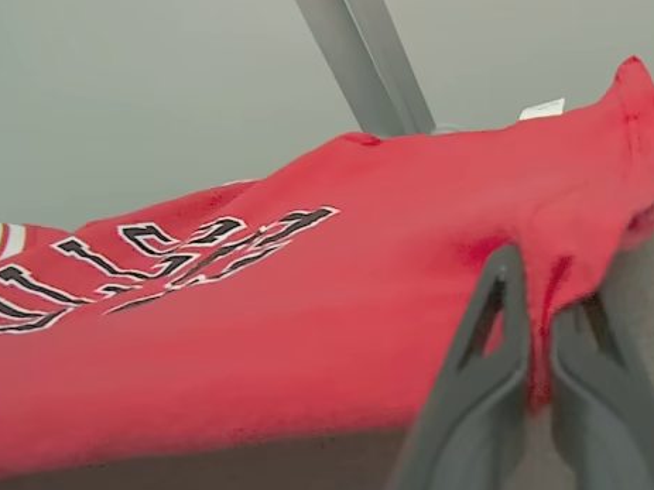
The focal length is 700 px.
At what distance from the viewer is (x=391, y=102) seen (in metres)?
0.672

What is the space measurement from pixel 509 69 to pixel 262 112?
9.76 inches

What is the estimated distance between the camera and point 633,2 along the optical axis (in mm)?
540

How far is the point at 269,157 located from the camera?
2.433 ft

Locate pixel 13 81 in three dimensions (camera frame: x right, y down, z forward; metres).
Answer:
(-0.294, -0.160, 0.760)

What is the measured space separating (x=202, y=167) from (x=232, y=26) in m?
0.164

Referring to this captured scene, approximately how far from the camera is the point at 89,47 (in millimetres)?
714

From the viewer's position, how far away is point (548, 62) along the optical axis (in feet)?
1.945

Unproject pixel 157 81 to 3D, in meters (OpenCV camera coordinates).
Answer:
(-0.156, -0.158, 0.720)

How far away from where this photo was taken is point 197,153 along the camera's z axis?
2.503 feet

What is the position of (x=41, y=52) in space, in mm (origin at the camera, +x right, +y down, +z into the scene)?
(-261, -182, 731)

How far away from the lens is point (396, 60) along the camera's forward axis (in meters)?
0.636

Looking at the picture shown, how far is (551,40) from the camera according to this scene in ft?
1.904

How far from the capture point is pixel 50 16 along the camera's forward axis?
0.704 m
